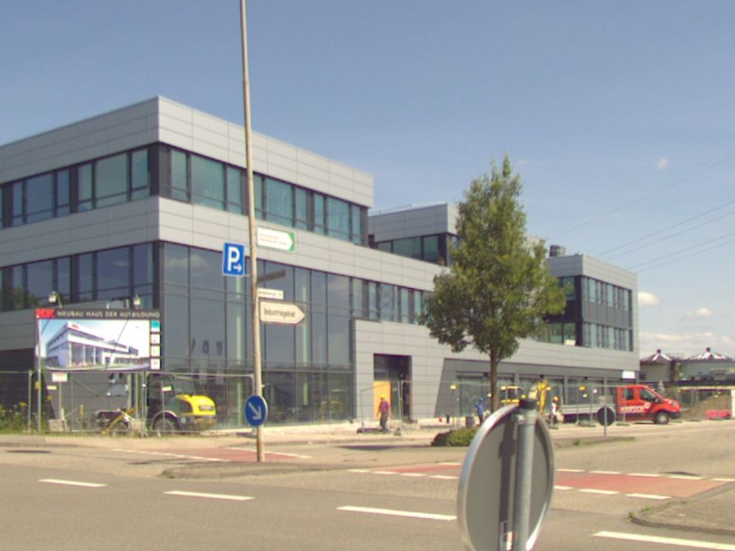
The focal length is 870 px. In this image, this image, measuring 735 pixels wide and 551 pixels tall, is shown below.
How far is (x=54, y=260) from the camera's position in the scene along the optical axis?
1664 inches

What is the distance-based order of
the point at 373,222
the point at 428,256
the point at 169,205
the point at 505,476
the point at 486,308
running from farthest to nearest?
the point at 428,256 → the point at 373,222 → the point at 169,205 → the point at 486,308 → the point at 505,476

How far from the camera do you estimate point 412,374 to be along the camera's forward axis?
5630 centimetres

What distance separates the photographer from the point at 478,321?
2201cm

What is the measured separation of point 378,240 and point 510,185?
42381 millimetres

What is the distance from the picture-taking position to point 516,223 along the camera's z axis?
72.8ft

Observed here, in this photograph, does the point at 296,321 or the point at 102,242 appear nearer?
the point at 296,321

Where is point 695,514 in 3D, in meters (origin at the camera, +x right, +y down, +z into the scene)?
(3.32, 2.38, 8.93)

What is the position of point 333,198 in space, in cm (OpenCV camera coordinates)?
(-198, -424, 5057)

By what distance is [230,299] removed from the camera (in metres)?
42.2

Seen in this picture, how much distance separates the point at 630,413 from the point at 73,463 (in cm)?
3548

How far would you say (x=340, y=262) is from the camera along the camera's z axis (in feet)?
164

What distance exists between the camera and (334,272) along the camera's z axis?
49726 millimetres

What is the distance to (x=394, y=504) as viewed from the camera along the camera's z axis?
1036 centimetres

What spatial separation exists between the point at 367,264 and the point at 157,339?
85.9 ft

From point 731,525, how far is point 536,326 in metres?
14.5

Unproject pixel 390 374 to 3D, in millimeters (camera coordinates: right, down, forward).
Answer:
(1455, 6245, 55890)

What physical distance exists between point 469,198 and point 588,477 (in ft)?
36.9

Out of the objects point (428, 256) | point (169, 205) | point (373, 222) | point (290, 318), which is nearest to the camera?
point (290, 318)

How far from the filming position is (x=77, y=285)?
137ft

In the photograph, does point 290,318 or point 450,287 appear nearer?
point 290,318

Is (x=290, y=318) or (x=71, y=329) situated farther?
(x=71, y=329)

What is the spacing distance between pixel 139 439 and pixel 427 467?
1190cm
